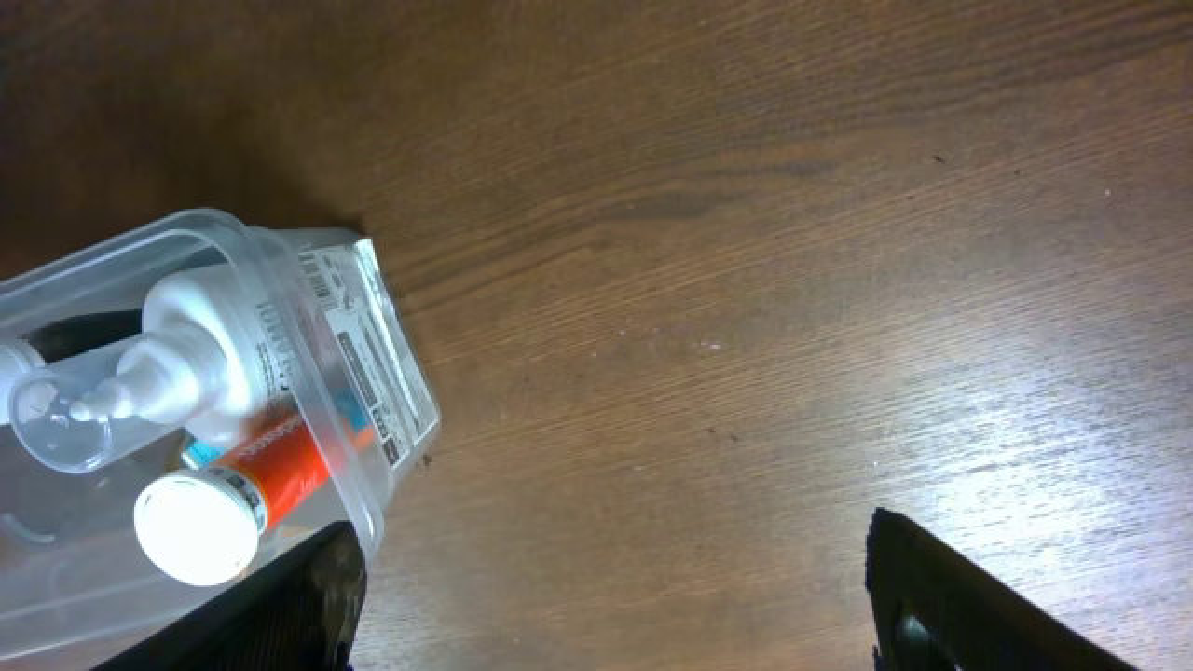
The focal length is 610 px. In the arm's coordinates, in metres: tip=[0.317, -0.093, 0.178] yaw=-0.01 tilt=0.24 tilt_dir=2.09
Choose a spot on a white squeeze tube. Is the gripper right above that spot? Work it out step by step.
White squeeze tube: at (192, 375)
Going straight down, the gripper lands at: (643, 318)
Error right in the image ≈ -0.133 m
Error up in the image ≈ 0.001 m
Image right, in the arm's axes = (cos(yaw), sin(yaw)) = (cos(-0.01), sin(-0.01)) = (1.000, -0.010)
Image up, in the arm's axes = (-sin(yaw), cos(yaw)) = (0.010, 1.000)
Move = error right × image right + error up × image up = -0.133 × (1.000, -0.010) + 0.001 × (0.010, 1.000) = (-0.133, 0.002) m
New position = tip + move = (0.317, -0.093) + (-0.133, 0.002) = (0.184, -0.091) m
Distance to move = √((-0.133)² + 0.002²) = 0.133 m
Lined up (within 0.02 m)? 0.133 ≥ 0.02, so no
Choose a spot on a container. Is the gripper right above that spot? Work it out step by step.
Container: at (84, 588)
Going straight down, the gripper lands at: (643, 318)
Error right in the image ≈ -0.334 m
Error up in the image ≈ -0.179 m
Image right, in the arm's axes = (cos(yaw), sin(yaw)) = (cos(-0.01), sin(-0.01)) = (1.000, -0.010)
Image up, in the arm's axes = (-sin(yaw), cos(yaw)) = (0.010, 1.000)
Move = error right × image right + error up × image up = -0.334 × (1.000, -0.010) + (-0.179) × (0.010, 1.000) = (-0.336, -0.176) m
New position = tip + move = (0.317, -0.093) + (-0.336, -0.176) = (-0.019, -0.269) m
Distance to move = √((-0.336)² + (-0.176)²) = 0.379 m
Lined up (within 0.02 m)? 0.379 ≥ 0.02, so no
